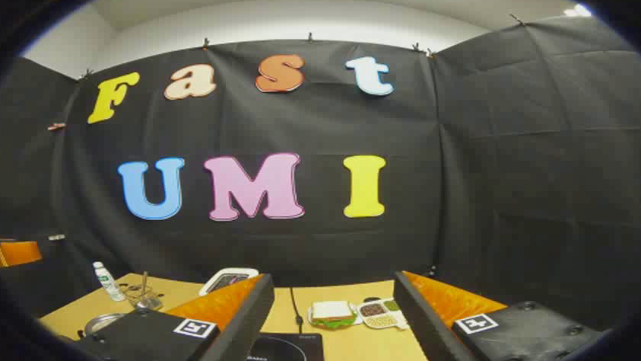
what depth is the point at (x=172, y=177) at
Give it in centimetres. 82.6 cm.
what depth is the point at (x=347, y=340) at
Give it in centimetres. 42.4 cm.
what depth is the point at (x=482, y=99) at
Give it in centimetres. 68.5 cm.
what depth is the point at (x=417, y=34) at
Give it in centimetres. 93.9 cm.
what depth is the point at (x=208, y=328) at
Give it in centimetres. 6.2 cm.
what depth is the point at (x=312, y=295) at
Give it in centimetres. 72.0 cm.
